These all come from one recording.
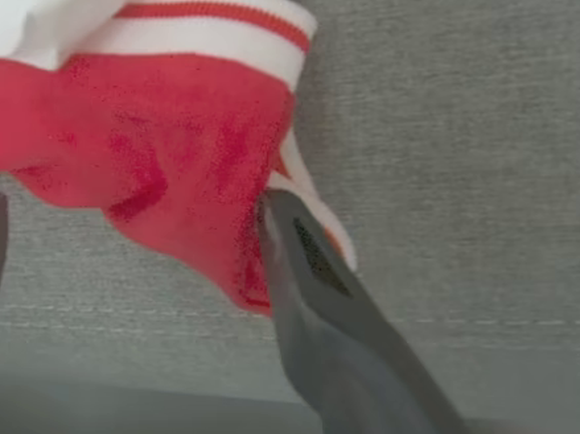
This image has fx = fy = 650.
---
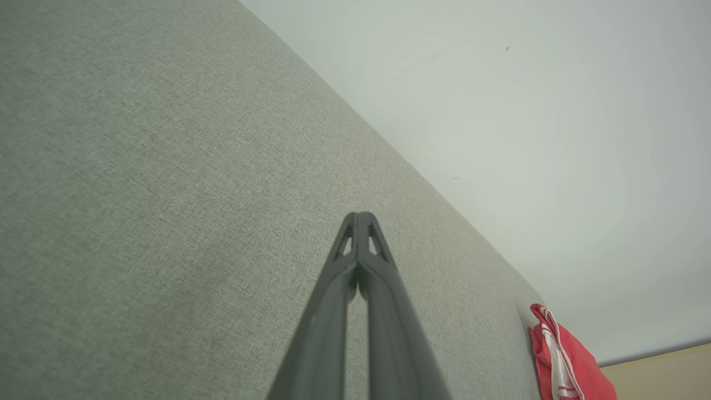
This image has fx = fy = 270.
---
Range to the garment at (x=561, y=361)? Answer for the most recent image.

14.3 inches

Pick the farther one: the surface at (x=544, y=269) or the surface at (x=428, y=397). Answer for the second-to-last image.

The surface at (x=544, y=269)

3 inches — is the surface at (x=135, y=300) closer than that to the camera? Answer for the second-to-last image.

No

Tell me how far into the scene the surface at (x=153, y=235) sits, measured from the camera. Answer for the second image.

5.7 inches

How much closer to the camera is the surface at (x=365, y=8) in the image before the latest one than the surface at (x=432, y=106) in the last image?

16.9 inches

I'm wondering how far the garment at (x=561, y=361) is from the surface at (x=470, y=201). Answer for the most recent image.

15.8 inches

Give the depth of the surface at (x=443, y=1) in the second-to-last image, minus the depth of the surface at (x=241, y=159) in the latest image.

-2.7 inches

